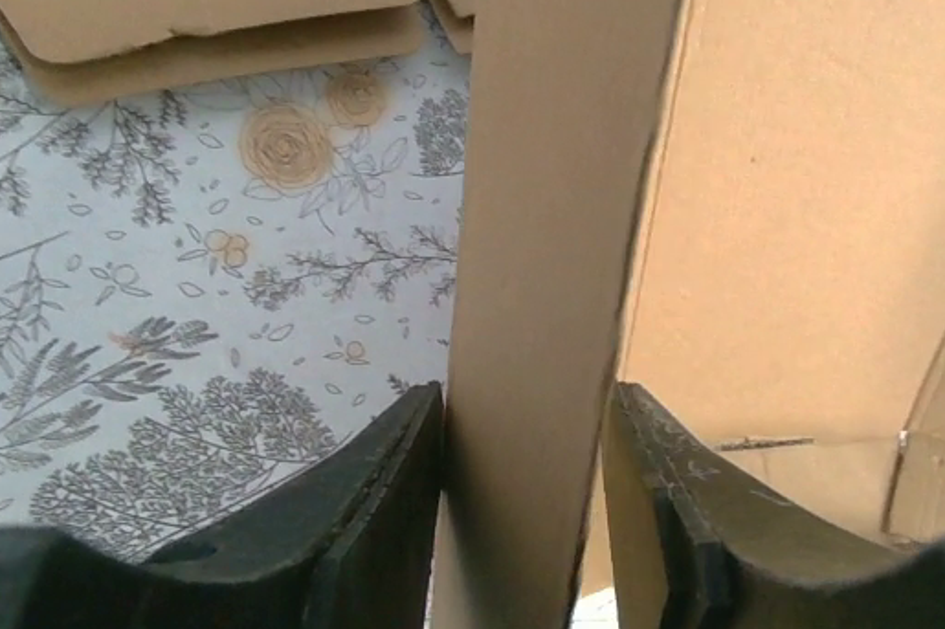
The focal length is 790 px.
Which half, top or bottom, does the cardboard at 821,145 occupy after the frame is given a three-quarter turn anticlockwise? bottom
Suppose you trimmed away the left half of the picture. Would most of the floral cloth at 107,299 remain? no
